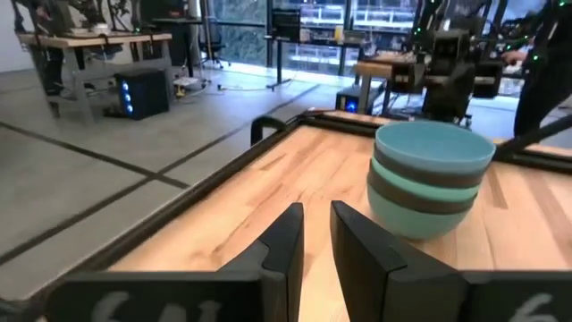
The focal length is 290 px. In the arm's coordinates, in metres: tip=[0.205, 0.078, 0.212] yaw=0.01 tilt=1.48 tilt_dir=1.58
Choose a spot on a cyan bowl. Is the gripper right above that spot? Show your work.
Cyan bowl: at (416, 224)
Going straight down, the gripper lands: below the image
Gap right in the image ~ 0.167 m
Gap up in the image ~ 0.223 m
Image right, in the arm's axes = (cos(yaw), sin(yaw)) = (cos(0.01), sin(0.01)) = (1.000, 0.010)
Image up, in the arm's axes = (-sin(yaw), cos(yaw)) = (-0.010, 1.000)
Move = gap right * image right + gap up * image up = 0.167 * (1.000, 0.010) + 0.223 * (-0.010, 1.000) = (0.165, 0.225) m
Target = tip + move = (0.205, 0.078) + (0.165, 0.225) = (0.370, 0.303) m
Length of the move = sqrt(0.165**2 + 0.225**2) = 0.279 m
Lined up (within 0.02 m)? 0.279 >= 0.02, so no
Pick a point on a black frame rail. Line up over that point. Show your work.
Black frame rail: at (22, 309)
Going straight down, the gripper lands: below the image
Gap right in the image ~ -0.272 m
Gap up in the image ~ 0.111 m
Image right, in the arm's axes = (cos(yaw), sin(yaw)) = (cos(0.01), sin(0.01)) = (1.000, 0.010)
Image up, in the arm's axes = (-sin(yaw), cos(yaw)) = (-0.010, 1.000)
Move = gap right * image right + gap up * image up = -0.272 * (1.000, 0.010) + 0.111 * (-0.010, 1.000) = (-0.273, 0.108) m
Target = tip + move = (0.205, 0.078) + (-0.273, 0.108) = (-0.068, 0.186) m
Length of the move = sqrt((-0.273)**2 + 0.108**2) = 0.294 m
Lined up before the move (within 0.02 m)? 0.294 >= 0.02, so no
